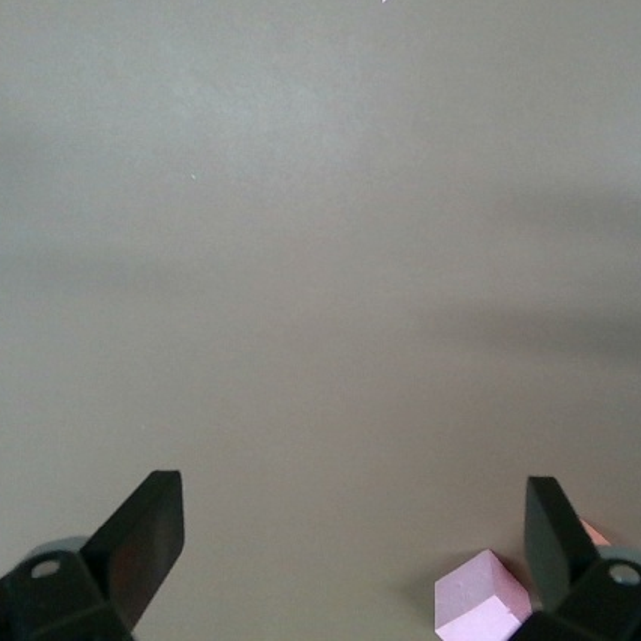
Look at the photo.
<question>up or down, end-effector frame, gripper line to the pink block at (x=482, y=604), how far
Answer in metres. Number only. Positive means up.</question>
<answer>-0.226</answer>
<question>By how much should the gripper move forward to bring its tips level with the pink block at (x=482, y=604) (metres)? Number only.</question>
<answer>0.294</answer>
<question>How far do I shift left or right to line up with the pink block at (x=482, y=604) (metres)? Number only. Positive means right.</question>
<answer>0.085</answer>
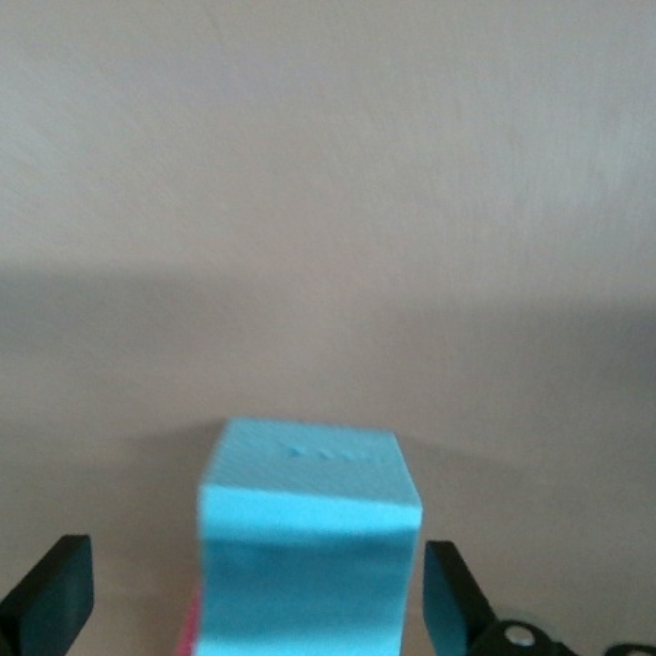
<question>up or down, end-effector frame, gripper line to the light-blue block at (x=311, y=510), how far
Answer in metres. Number only. Count up as positive.</question>
<answer>0.022</answer>
<question>How far do I shift left or right to line up with the light-blue block at (x=311, y=510) (metres)? Number only. Positive means right.</question>
<answer>0.015</answer>
